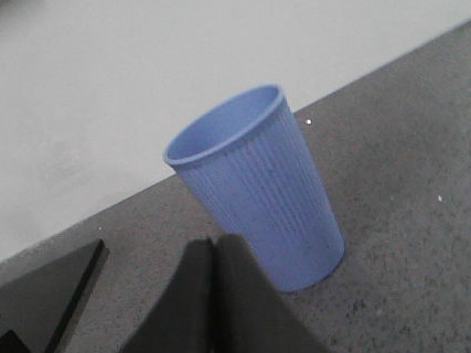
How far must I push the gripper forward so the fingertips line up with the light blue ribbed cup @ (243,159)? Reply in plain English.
The light blue ribbed cup @ (243,159) lies ahead of the gripper tips, along the gripper axis, by 6.5 in.
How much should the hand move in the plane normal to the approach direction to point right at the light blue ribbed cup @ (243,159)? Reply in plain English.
The in-plane displacement from the gripper axis to the light blue ribbed cup @ (243,159) amounts to 0.6 in right and 1.7 in down.
